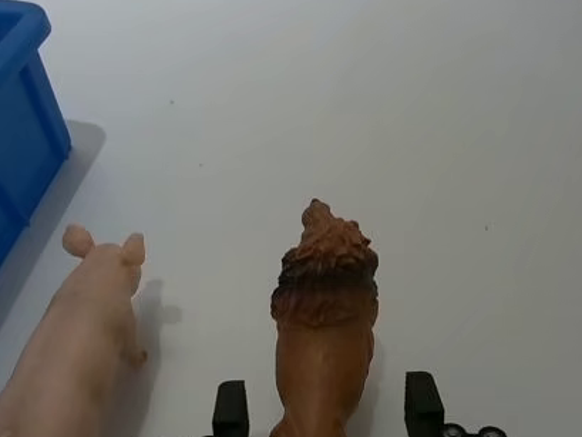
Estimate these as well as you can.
Does this frame include the pig? True or false? True.
depth from camera for point 14,138
Give it in inches. 9.8 in.
Find the worktop. Give the pixel, then the depth in inches. 568,197, 10.8 in
Where in the image do you see the lion, and how far from the camera (in inches)? 326,353, 6.4 in
